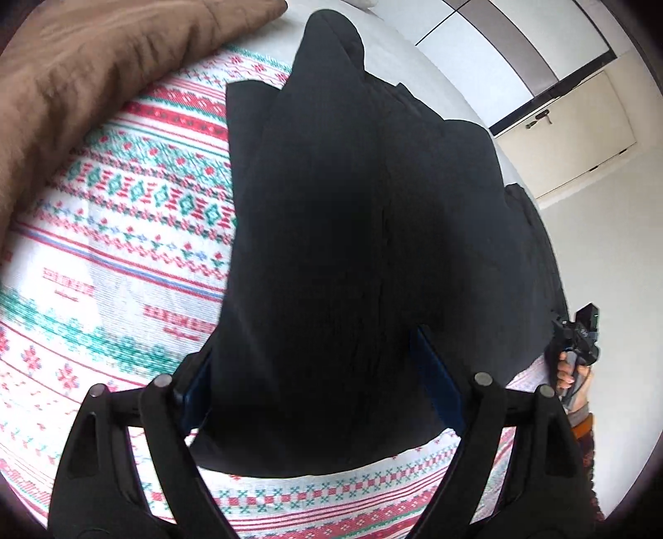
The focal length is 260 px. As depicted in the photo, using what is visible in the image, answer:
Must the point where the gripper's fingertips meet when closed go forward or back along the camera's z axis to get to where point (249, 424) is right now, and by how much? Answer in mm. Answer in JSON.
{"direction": "back", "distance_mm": 38}

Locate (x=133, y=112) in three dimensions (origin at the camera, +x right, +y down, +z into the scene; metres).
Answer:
(-0.136, -0.108, 0.121)

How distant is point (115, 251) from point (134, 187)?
0.041 meters

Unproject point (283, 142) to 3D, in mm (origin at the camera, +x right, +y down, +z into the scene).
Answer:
(-23, -71, 138)

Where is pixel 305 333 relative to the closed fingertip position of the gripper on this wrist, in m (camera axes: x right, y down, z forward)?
(-0.007, -0.003, -0.018)

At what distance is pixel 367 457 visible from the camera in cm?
11.2

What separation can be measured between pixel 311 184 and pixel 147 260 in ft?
0.320

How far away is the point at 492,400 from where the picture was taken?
0.058 m

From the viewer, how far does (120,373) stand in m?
0.085

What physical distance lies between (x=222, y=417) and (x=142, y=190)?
12.9 centimetres

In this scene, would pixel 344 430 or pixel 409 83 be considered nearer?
pixel 344 430

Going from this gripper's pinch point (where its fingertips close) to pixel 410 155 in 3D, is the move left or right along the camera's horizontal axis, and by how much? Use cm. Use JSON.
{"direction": "right", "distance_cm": 8.2}

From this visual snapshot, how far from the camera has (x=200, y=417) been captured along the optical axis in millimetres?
75

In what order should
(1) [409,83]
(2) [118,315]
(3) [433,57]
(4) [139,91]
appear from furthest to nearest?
(3) [433,57], (1) [409,83], (4) [139,91], (2) [118,315]

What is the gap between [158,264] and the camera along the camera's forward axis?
0.114m

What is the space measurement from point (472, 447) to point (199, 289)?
134 mm

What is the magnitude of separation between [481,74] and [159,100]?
2.171 m

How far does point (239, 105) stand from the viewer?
16.2 centimetres

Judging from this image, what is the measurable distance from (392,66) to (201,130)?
1.791ft

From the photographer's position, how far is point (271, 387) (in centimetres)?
10.0

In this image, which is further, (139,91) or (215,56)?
(215,56)

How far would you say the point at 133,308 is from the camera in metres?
0.099

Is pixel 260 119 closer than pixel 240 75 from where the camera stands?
Yes

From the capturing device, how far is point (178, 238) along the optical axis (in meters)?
0.123

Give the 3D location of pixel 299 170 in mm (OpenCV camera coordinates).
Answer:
(-12, -51, 134)

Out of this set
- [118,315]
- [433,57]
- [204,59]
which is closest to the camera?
[118,315]

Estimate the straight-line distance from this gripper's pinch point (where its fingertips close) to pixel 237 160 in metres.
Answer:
0.117
